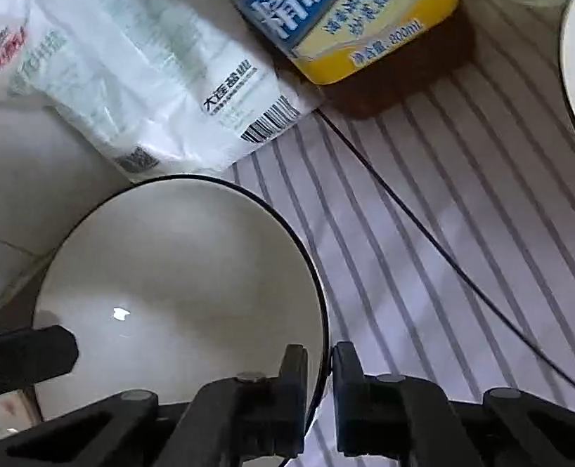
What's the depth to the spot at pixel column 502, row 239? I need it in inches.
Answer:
Approximately 6.0 inches.
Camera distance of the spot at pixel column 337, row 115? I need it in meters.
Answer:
Approximately 0.205 meters.
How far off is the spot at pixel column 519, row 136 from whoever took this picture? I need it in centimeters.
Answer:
Approximately 16.0 centimeters.
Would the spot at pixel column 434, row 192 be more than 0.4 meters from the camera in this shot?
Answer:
No.
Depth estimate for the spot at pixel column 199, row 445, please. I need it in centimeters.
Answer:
Approximately 7.1 centimeters.
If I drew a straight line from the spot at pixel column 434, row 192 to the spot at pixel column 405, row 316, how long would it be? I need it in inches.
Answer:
Approximately 1.7 inches.
